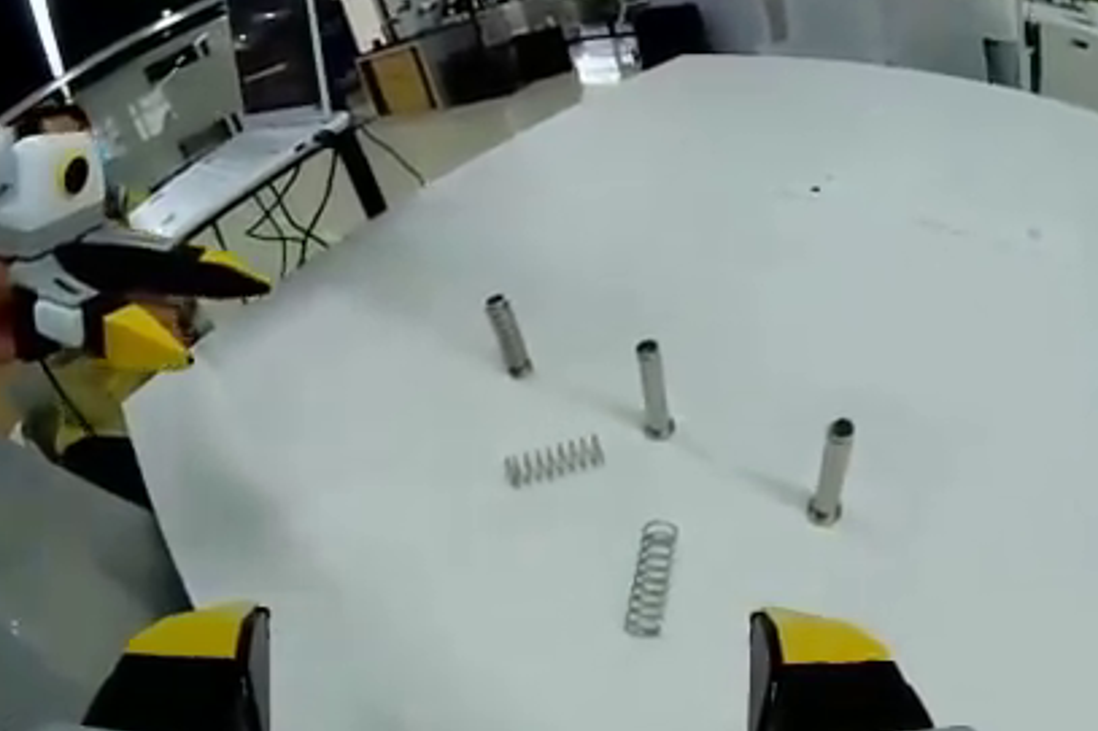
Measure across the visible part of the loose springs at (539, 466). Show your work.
Real size ≈ 5.6 cm
Edge pixels: (505, 476), (604, 449)
Size in pixels = √((604 - 505)² + (476 - 449)²) = 103 px
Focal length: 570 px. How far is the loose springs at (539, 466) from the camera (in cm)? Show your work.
Distance = focal length · real size / size in pixels = 570 · 5.6 / 103 = 31.0 cm
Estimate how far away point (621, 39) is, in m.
4.804
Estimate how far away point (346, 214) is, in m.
2.852
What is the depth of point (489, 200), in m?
0.633
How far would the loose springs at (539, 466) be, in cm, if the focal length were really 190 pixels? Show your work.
Distance = focal length · real size / size in pixels = 190 · 5.6 / 103 = 10.3 cm
